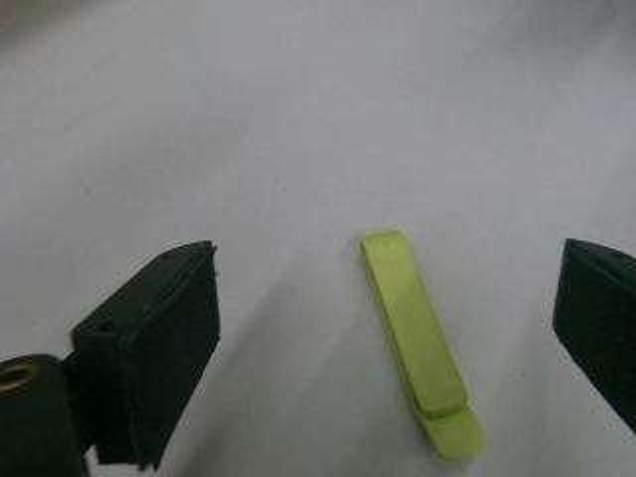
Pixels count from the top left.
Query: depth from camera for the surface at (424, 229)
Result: 5.7 inches.
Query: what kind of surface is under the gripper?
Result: plain white or light grey surface
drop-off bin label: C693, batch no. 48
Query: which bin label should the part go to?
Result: It should go to bin C693.
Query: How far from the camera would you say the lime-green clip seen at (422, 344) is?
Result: 4.5 inches.
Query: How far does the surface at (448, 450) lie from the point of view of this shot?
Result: 4.0 inches.
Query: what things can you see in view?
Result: a lime-green strip-shaped object and two black gripper fingers
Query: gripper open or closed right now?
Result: The gripper is open.
